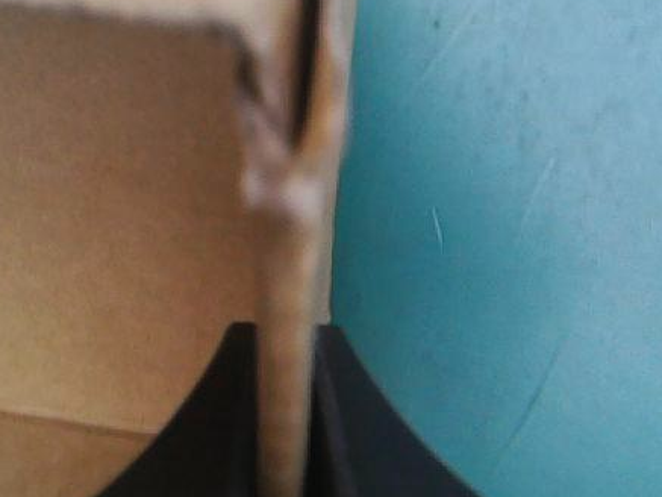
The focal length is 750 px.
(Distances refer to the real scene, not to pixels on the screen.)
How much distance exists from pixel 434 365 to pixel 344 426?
0.135 metres

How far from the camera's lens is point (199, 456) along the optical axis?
0.082 meters

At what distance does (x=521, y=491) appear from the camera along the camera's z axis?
8.80 inches

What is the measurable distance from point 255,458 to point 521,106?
14.8 centimetres

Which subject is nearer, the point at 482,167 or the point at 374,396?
the point at 374,396

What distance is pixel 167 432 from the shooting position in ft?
0.287

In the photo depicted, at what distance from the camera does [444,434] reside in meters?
0.224

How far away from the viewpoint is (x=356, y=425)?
0.090 m

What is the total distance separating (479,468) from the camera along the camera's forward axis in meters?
0.224

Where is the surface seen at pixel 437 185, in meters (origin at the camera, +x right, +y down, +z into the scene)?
(0.030, -0.018, 0.214)

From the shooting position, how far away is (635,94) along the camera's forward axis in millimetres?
203

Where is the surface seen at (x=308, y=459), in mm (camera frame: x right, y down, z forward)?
(-3, 27, 100)

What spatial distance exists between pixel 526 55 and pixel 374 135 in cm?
4.6

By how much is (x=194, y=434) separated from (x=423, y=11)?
15.3 centimetres

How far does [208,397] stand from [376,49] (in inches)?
5.47

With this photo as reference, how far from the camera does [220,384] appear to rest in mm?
98

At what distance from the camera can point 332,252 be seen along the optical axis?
0.220m

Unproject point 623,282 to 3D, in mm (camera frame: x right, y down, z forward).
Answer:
(79, 9, 211)

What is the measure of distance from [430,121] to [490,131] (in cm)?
1.6

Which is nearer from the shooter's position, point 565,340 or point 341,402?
point 341,402

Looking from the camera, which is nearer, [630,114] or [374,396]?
[374,396]
